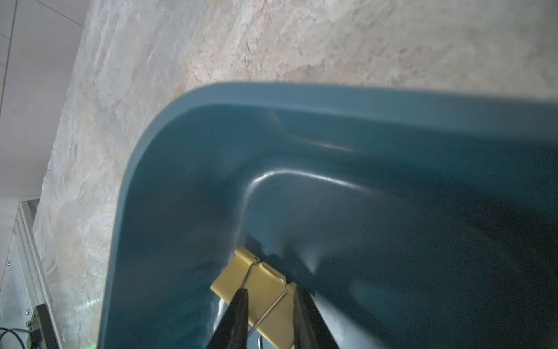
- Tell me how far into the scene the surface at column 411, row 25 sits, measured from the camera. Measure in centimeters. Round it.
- 8 centimeters
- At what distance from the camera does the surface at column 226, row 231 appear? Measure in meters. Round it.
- 0.12 meters
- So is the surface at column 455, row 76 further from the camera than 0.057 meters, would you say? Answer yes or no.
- yes
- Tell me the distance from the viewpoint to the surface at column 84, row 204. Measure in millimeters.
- 252 millimeters
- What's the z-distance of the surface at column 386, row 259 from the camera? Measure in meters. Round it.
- 0.09 meters
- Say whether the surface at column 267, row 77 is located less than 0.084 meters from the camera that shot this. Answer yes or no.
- no
